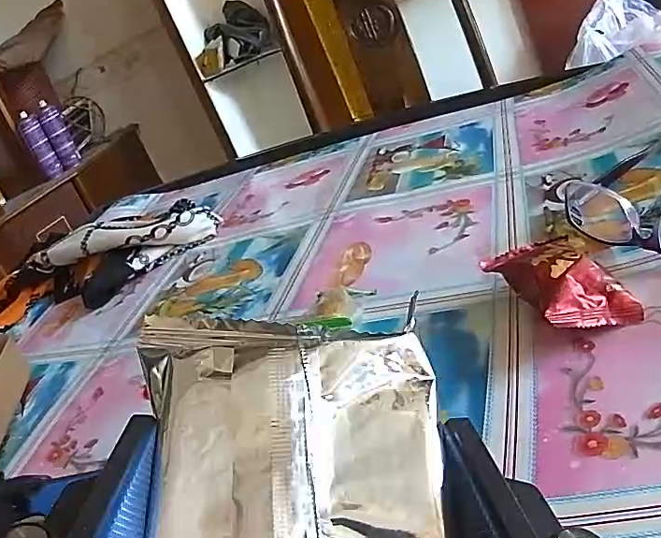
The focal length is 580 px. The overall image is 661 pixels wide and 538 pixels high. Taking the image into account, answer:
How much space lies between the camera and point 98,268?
0.495m

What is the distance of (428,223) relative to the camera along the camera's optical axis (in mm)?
393

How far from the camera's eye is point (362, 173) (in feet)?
1.713

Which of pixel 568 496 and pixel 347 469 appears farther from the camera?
pixel 568 496

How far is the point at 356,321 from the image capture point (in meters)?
0.312

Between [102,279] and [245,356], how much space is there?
41.5cm

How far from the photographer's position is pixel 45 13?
159.3 centimetres

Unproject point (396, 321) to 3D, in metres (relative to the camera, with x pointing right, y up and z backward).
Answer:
(0.036, -0.028, -0.310)

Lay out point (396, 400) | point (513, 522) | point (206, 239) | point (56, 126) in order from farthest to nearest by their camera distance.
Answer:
1. point (56, 126)
2. point (206, 239)
3. point (396, 400)
4. point (513, 522)

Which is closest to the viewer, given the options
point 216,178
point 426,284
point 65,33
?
point 426,284

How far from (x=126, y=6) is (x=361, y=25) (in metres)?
0.929

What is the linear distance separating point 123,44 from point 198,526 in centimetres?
185.9

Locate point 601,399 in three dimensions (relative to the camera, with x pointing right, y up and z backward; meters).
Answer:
(0.110, -0.052, -0.210)

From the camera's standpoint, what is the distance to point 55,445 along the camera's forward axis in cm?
32.2

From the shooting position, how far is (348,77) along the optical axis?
147.8 cm

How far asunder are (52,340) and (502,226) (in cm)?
38.7

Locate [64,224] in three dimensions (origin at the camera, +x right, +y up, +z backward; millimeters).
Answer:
(-749, 129, -1497)

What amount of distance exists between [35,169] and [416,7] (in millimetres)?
1198

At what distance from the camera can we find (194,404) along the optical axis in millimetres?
107

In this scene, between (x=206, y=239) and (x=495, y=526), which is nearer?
(x=495, y=526)

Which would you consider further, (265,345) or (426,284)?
(426,284)

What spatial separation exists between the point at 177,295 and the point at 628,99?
1.327 ft

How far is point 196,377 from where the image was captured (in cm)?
11.1
